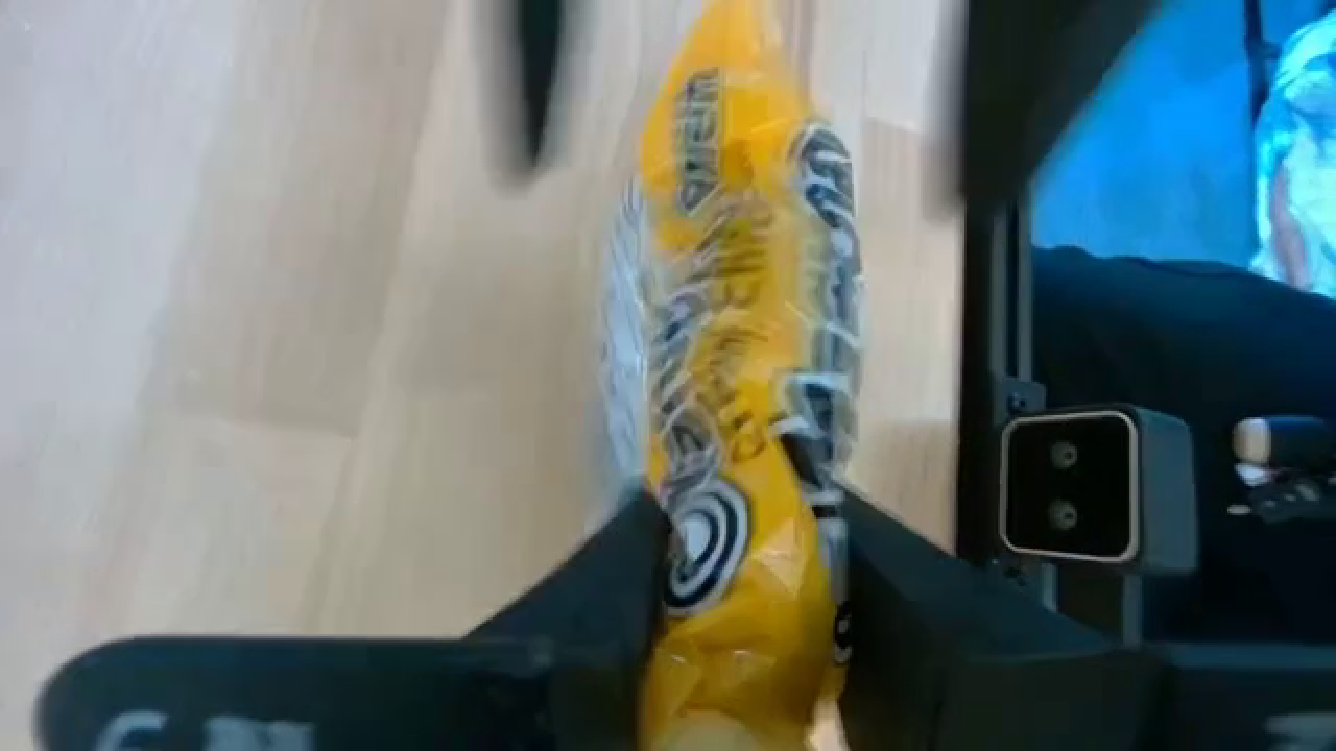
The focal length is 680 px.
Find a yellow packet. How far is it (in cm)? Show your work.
Position in the image: (744, 176)
Edges: (647, 375), (856, 373)
Size in the image = sqrt((856 - 647)^2 + (375 - 373)^2) = 209 px
True size ≈ 3.0 cm
Distance from the camera = focal length * true size / size in the image = 680 * 3.0 / 209 = 9.8 cm
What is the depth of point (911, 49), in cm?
25.8
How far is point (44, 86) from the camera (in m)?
0.158
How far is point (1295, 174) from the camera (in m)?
1.709
